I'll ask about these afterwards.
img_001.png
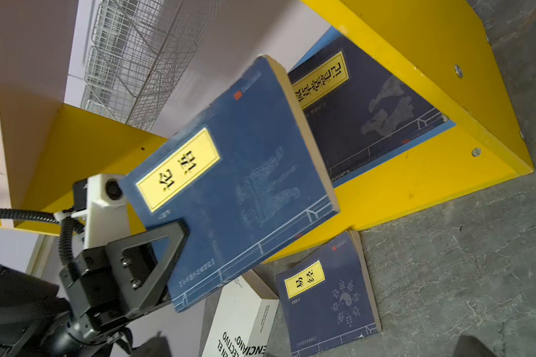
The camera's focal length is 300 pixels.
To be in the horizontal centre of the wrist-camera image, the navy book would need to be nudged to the left.
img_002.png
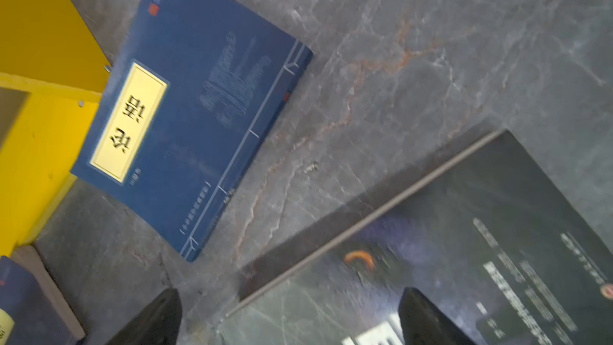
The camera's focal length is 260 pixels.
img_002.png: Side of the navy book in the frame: left.
